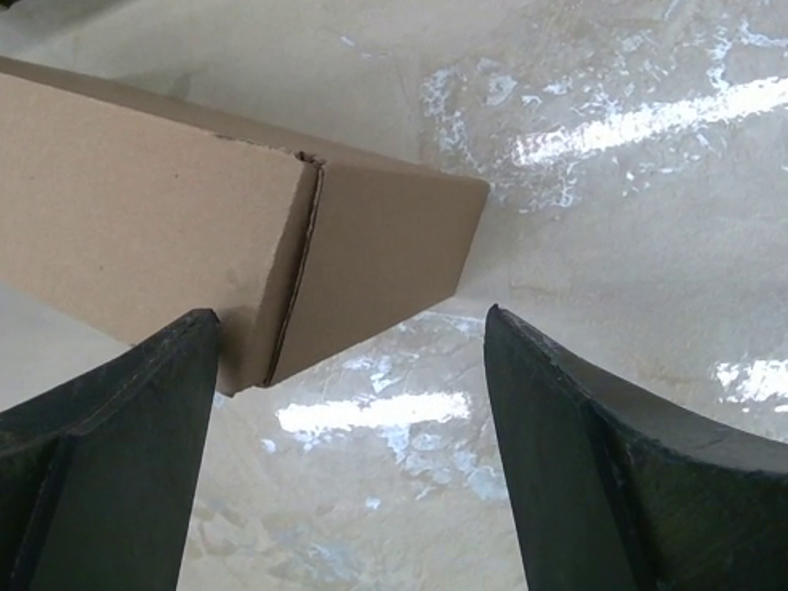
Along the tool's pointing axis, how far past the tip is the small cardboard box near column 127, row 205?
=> 3.1 centimeters.
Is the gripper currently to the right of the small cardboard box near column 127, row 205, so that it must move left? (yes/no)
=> Yes.
